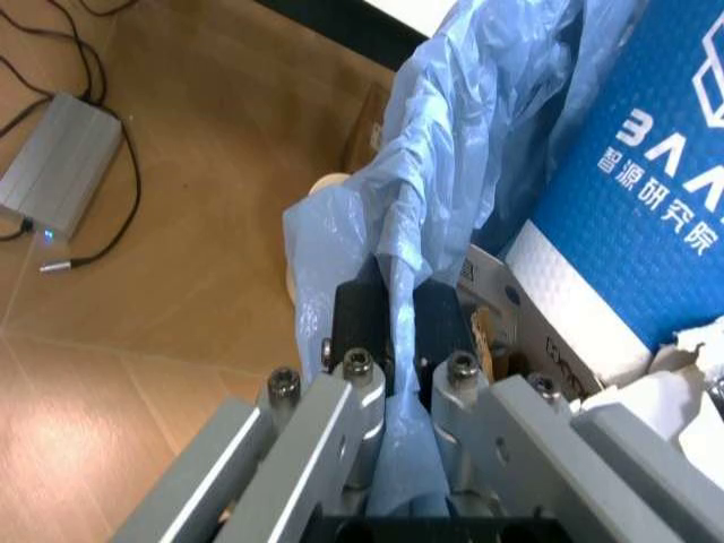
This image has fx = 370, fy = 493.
<question>In this picture, how far from the camera is point (223, 130)? Report lengths in centimeters. Answer in JSON.</question>
<answer>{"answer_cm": 104.8}</answer>
<question>camera to point (63, 122) distance pls
Report lengths in centimeters. Answer in JSON.</question>
<answer>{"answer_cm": 82.6}</answer>
<question>What's the distance from my viewpoint to point (55, 77)? Report lengths in centimeters. Answer in JSON.</question>
<answer>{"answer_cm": 88.9}</answer>
<question>What distance is point (92, 267) from the camera at? Report lengths in centimeters. Answer in JSON.</question>
<answer>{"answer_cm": 80.2}</answer>
<question>What depth would a depth sensor at the camera report for point (270, 209)? Report lengths in centimeters. Answer in JSON.</question>
<answer>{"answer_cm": 103.7}</answer>
<question>Is the distance from the camera to point (212, 83) greater than the distance to point (134, 273)? Answer in JSON.</question>
<answer>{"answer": true}</answer>
<question>need distance point (223, 130) to point (270, 209)
Report lengths in centimeters. Answer in JSON.</question>
<answer>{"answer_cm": 22.1}</answer>
